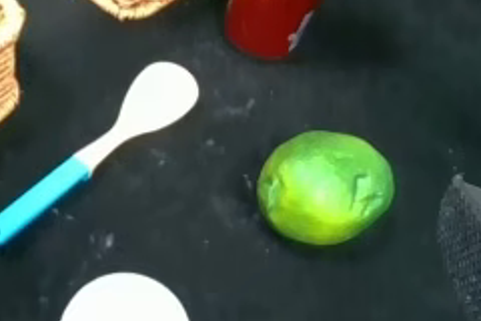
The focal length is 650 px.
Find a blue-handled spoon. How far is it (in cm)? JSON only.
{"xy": [163, 95], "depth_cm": 42.7}
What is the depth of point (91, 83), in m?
0.431
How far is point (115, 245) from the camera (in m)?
0.375
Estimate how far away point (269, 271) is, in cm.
38.4
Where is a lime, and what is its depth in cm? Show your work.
Position in the image: (327, 189)
Endpoints: (279, 231), (367, 143)
Apparent span = √((367 - 279)² + (231 - 143)²) = 124 px
Physical span ≈ 7.0 cm
Depth = focal length × physical span / apparent span = 650 × 7.0 / 124 = 36.7 cm
